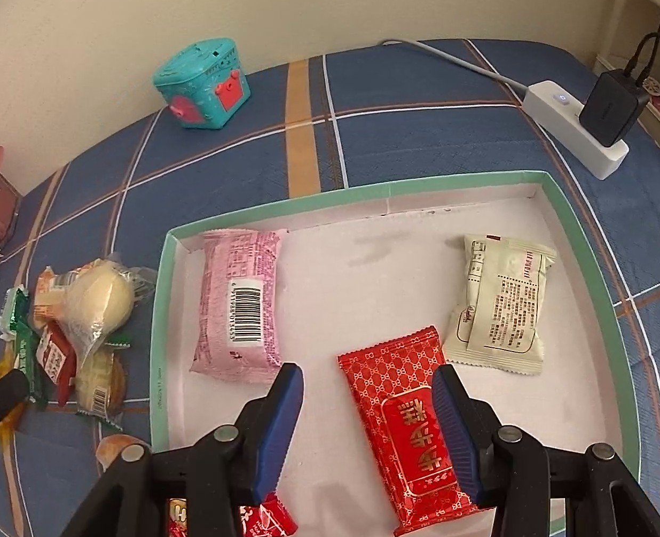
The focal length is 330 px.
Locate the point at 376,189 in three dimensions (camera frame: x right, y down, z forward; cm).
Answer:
(3.1, -5.3, 21.5)

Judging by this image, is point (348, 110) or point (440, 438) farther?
point (348, 110)

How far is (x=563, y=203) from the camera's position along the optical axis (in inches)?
7.21

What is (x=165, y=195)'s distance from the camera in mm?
286

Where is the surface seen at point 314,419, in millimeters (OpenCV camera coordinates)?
(-10, 88, 179)

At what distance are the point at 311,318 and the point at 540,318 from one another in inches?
5.86

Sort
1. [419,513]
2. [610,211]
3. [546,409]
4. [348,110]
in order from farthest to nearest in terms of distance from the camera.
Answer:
1. [348,110]
2. [610,211]
3. [546,409]
4. [419,513]

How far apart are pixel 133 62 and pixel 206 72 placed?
17.3 cm

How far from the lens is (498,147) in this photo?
0.802 ft

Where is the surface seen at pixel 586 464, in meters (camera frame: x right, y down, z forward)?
(0.062, 0.048, 0.052)

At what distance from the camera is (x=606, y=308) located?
0.148 metres

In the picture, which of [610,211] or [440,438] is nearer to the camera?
[440,438]

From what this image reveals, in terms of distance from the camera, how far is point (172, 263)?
226 millimetres

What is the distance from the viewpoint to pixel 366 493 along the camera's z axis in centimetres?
15.4

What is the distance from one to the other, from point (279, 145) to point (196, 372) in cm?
20.1

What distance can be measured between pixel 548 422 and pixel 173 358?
247 mm

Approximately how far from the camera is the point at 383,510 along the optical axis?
148mm

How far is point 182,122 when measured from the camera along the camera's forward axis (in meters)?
0.326

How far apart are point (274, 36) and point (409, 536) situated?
49.9 cm

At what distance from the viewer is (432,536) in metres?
0.135

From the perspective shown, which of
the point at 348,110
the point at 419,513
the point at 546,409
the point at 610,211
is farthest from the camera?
the point at 348,110

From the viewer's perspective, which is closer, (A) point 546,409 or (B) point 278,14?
(A) point 546,409

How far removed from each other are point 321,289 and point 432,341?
78 mm
